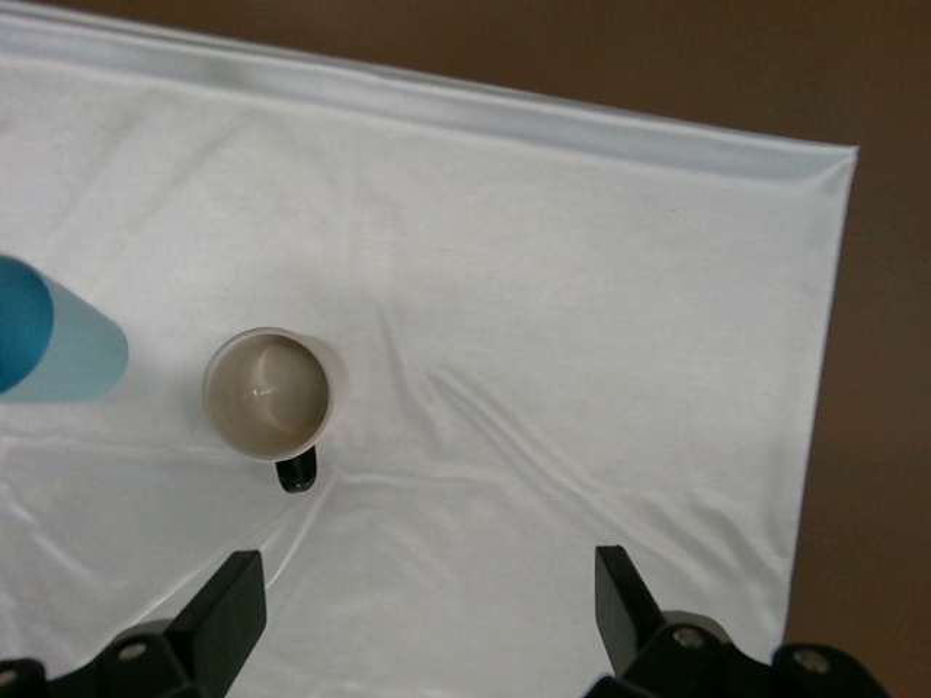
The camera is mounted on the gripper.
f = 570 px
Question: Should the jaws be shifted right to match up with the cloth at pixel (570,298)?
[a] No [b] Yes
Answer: [b]

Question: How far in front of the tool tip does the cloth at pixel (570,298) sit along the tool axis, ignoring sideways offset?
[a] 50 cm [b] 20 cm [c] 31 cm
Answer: [c]

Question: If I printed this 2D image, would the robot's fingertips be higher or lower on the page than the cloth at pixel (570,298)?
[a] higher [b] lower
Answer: [b]

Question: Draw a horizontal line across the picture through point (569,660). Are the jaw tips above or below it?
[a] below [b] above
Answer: [b]

